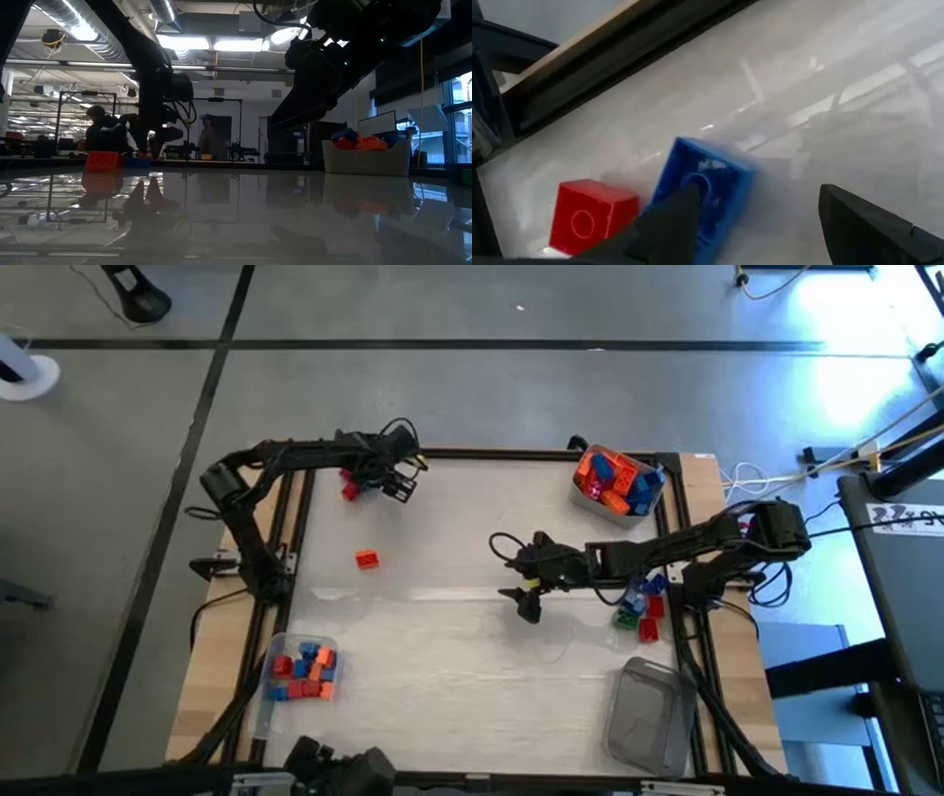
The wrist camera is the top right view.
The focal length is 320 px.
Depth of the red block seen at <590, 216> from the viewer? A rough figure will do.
around 14 cm
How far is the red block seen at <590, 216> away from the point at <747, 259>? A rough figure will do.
around 7 cm
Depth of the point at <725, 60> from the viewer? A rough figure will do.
around 14 cm
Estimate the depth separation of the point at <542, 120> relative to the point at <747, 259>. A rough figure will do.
around 4 cm
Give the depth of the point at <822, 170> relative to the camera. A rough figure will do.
around 13 cm
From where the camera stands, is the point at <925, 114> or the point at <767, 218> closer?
the point at <925, 114>
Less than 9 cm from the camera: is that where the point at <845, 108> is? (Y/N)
N
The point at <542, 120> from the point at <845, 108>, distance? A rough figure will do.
around 15 cm
